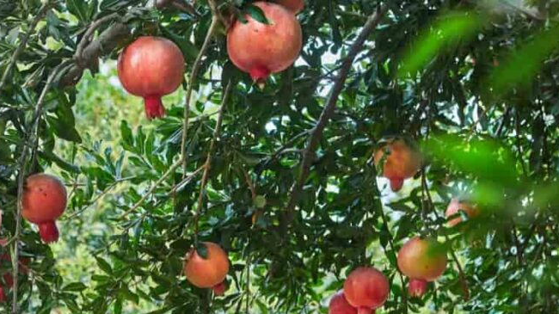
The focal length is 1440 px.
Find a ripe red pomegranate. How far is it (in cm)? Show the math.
Location: (150, 71)
Endpoints: (150, 36), (153, 118)
Size in the image = √((153 − 150)² + (118 − 36)²) = 82 px
Physical size ≈ 11.2 cm
Depth = focal length × physical size / size in the image = 1440 × 11.2 / 82 = 196.7 cm
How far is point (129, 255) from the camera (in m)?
2.239
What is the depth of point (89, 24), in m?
2.030
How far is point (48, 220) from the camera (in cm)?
205.4
